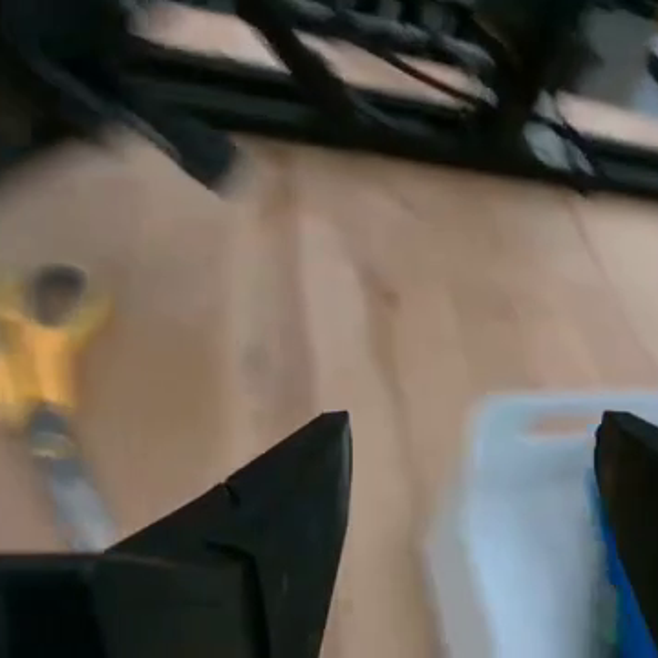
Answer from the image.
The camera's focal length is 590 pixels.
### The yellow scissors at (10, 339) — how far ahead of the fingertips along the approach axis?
14.1 cm.

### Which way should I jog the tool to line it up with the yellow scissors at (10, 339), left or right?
Left.

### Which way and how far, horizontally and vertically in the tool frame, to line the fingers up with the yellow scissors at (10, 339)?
18.7 cm left, then 3.6 cm down.

